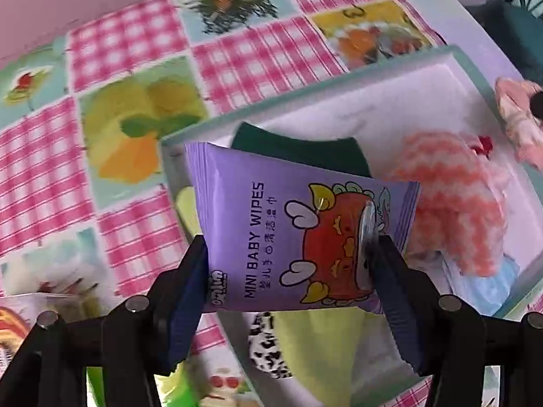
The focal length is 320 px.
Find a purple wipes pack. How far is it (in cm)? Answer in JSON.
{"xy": [297, 224], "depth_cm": 10.4}
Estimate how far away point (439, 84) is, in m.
0.290
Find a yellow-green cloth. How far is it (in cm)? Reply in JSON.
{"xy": [323, 359], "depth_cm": 15.8}
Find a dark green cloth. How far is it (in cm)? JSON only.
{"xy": [292, 144], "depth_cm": 20.8}
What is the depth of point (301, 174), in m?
0.106
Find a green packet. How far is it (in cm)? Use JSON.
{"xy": [180, 391], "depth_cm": 16.0}
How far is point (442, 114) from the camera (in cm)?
27.7
